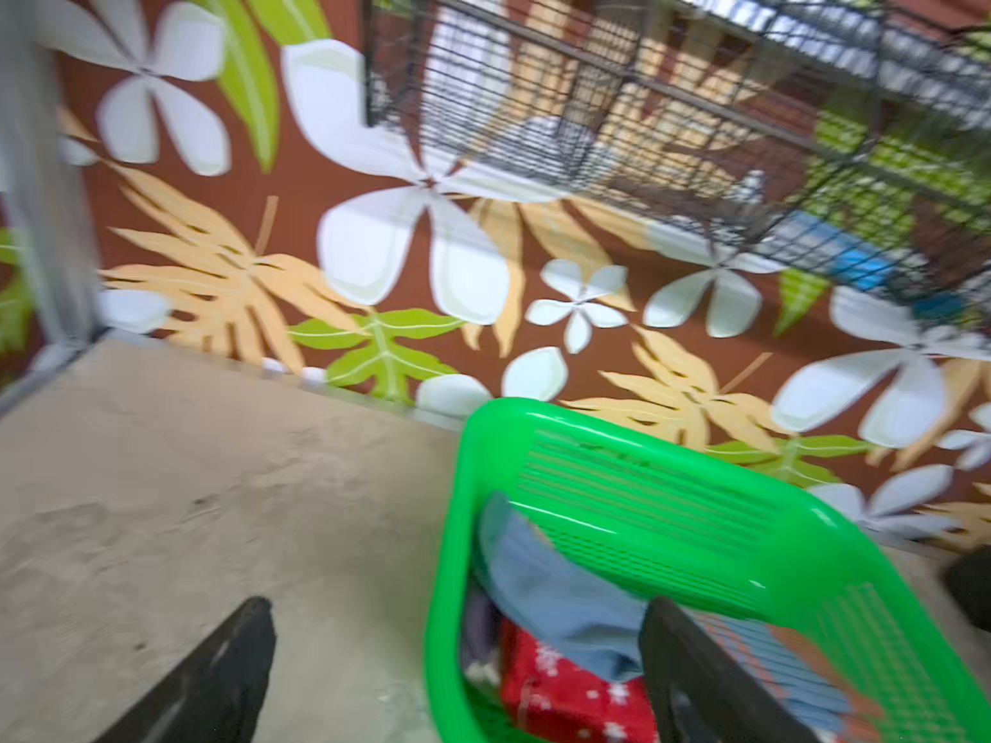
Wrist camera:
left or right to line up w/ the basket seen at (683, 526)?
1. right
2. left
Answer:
1. right
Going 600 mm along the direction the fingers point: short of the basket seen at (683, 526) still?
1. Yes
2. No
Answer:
2. No
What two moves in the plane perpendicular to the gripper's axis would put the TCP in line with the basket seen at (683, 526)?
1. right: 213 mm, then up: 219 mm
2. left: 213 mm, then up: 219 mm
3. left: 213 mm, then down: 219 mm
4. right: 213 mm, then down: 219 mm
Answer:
4. right: 213 mm, then down: 219 mm
